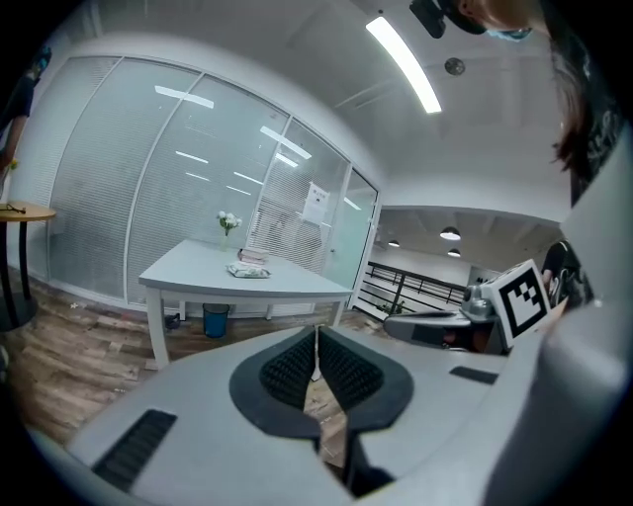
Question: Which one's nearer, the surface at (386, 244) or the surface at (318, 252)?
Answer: the surface at (318, 252)

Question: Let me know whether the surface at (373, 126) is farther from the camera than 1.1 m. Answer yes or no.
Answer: yes

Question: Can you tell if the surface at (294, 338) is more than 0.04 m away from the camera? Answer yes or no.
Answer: yes

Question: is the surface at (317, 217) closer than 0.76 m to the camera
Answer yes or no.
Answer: no

